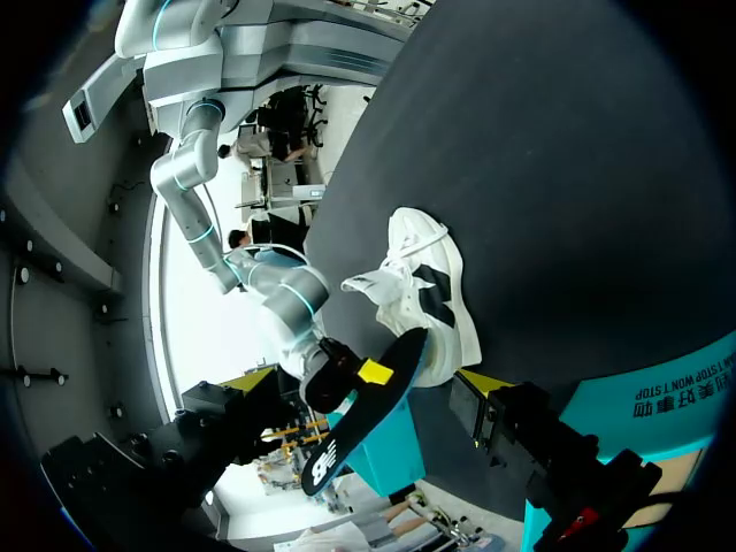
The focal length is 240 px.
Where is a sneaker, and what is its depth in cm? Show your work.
Location: (415, 290)
Edge pixels: (385, 325), (461, 268)
Apparent size = √((461 − 385)² + (325 − 268)²) = 95 px
Physical size ≈ 14.3 cm
Distance from the camera = focal length × physical size / apparent size = 240 × 14.3 / 95 = 36.1 cm
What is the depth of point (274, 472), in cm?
244.5
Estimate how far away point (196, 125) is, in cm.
43.6
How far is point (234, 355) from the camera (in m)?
2.773
